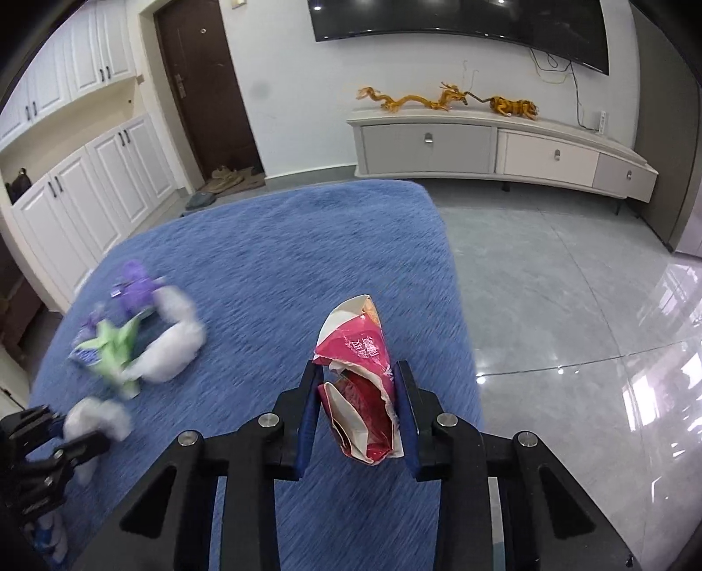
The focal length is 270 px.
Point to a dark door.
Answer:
[202, 88]

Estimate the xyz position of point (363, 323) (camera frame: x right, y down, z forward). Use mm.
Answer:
(2, 10, 117)

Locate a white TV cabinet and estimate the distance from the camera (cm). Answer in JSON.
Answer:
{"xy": [482, 149], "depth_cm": 94.7}

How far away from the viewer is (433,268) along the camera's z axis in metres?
0.190

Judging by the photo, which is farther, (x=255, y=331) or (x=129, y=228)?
(x=129, y=228)

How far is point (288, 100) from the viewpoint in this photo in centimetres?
109.4

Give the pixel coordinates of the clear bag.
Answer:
(96,417)

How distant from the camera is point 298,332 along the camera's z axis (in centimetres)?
16.9

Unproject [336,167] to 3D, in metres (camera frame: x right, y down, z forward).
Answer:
(-0.116, -0.731, 1.370)

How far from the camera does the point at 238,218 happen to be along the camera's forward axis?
290 mm

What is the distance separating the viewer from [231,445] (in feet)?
0.222

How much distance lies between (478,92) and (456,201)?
60.5 centimetres

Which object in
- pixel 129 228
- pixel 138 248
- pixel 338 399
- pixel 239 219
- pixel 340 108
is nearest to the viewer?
pixel 338 399

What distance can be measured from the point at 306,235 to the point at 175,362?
0.156 m

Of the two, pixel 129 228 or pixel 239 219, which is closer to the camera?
pixel 239 219

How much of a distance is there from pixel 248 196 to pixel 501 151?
145.6 cm

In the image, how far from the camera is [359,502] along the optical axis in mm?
98

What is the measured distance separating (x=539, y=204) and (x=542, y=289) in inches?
25.02

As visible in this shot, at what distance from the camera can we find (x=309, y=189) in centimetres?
29.7

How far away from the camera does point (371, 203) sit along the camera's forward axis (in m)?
0.261
